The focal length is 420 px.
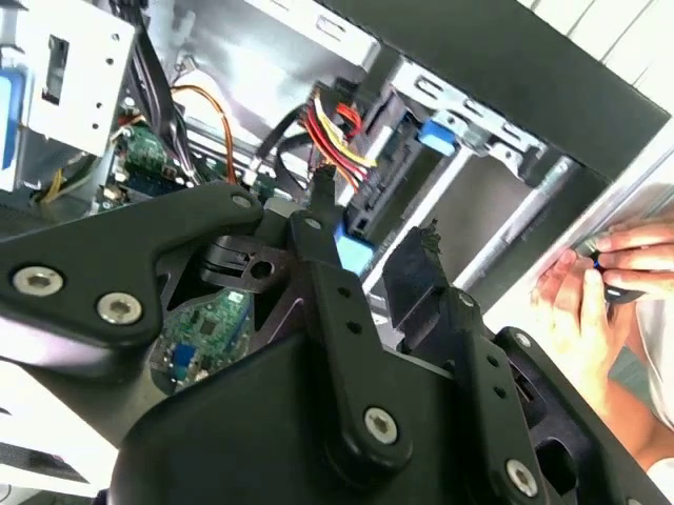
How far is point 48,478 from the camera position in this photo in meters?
0.331

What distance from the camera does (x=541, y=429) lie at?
3.86 inches

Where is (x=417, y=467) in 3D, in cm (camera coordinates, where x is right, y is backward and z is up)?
(1.3, -6.7, -3.5)

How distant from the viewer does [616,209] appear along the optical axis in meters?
0.414

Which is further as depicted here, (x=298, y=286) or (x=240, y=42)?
(x=240, y=42)

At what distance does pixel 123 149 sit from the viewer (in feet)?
1.093

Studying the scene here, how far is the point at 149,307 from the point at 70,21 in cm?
15.4

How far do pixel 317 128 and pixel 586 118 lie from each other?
0.119 meters

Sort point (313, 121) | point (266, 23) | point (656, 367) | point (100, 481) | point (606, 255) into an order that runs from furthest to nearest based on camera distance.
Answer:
point (656, 367), point (606, 255), point (266, 23), point (313, 121), point (100, 481)

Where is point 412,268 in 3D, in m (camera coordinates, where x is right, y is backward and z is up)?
(0.026, -0.140, -0.006)

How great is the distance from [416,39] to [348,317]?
5.02 inches

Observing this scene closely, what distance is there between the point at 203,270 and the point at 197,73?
0.272 m

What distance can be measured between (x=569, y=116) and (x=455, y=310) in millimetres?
122

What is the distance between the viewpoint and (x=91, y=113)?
18.0 centimetres

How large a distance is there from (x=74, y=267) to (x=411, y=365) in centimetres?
6.5

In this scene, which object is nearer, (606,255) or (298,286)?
(298,286)

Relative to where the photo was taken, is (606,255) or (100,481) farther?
(606,255)

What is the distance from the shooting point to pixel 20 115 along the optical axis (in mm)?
177

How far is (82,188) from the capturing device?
0.363m

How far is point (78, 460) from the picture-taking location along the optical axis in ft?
0.200

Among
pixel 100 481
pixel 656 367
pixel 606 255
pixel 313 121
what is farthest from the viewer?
pixel 656 367

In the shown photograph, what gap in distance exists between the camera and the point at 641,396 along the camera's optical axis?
2.041ft

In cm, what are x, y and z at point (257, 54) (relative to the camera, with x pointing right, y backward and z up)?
(-5.9, -31.7, 15.0)
